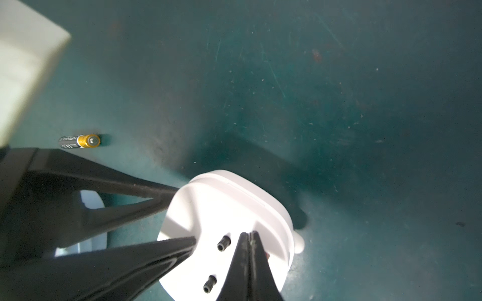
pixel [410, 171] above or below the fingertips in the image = Above.
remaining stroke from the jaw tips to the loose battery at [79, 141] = 10.9cm.
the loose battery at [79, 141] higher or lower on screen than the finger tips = Higher.
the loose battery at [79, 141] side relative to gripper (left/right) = Left.
